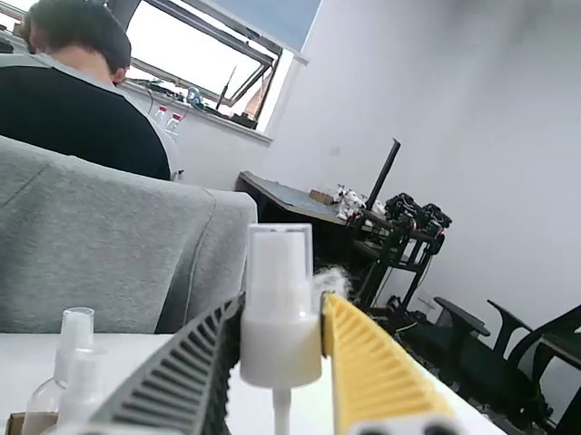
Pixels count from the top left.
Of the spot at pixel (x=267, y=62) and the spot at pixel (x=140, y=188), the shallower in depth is the spot at pixel (x=140, y=188).
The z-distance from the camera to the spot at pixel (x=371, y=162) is 7.5 ft.
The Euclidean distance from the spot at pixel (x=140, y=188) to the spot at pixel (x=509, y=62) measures 7.6 ft.
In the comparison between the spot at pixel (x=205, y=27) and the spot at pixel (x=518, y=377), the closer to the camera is the spot at pixel (x=518, y=377).
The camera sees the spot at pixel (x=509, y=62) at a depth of 7.1 ft.
